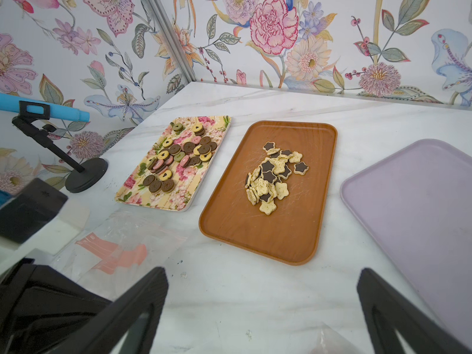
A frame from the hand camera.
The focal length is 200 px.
The lilac tray at (445, 229): left or right of the hand?
Answer:
right
how far ahead of the gripper tips is the lilac tray at (445, 229) along its axis
Give it in mm. Leave out the unit.
Answer:
159
